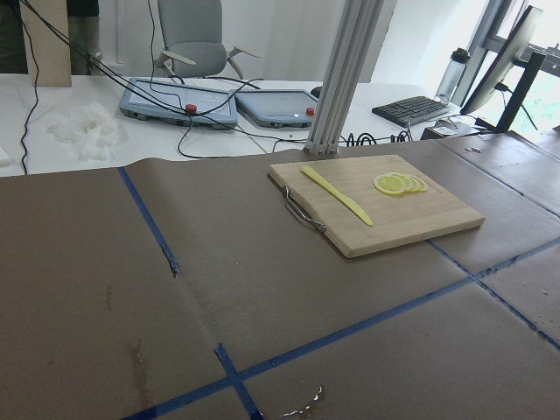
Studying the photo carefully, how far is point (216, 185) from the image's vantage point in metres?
0.658

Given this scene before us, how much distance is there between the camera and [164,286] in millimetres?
462

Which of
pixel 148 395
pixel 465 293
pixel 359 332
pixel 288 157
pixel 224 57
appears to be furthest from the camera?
pixel 224 57

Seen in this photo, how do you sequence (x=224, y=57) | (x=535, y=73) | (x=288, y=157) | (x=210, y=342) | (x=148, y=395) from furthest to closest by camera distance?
(x=224, y=57) > (x=535, y=73) > (x=288, y=157) > (x=210, y=342) > (x=148, y=395)

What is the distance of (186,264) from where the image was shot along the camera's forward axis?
49.7cm

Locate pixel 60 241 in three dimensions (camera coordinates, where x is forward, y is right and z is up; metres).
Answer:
(0.482, -0.260, -0.035)

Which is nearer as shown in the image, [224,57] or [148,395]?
[148,395]

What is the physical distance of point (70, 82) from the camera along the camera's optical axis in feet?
3.561

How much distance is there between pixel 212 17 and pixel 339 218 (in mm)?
1920

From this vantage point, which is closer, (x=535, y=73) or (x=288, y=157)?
(x=288, y=157)

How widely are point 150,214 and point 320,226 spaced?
244 mm

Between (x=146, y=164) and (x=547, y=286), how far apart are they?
2.157 ft

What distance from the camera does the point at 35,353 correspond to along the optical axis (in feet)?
1.193

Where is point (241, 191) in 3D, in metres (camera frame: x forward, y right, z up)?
(0.662, -0.064, 0.034)

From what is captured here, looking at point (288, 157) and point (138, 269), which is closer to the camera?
point (138, 269)

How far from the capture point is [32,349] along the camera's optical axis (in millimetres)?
366

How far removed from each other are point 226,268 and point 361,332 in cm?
18.0

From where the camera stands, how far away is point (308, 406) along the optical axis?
38.0 cm

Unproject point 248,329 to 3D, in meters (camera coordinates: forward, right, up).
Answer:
(0.438, -0.034, -0.126)

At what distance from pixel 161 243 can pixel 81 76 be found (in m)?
0.878

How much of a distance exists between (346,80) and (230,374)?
0.554 metres

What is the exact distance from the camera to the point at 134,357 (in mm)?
382

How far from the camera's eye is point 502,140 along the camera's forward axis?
121.4 cm
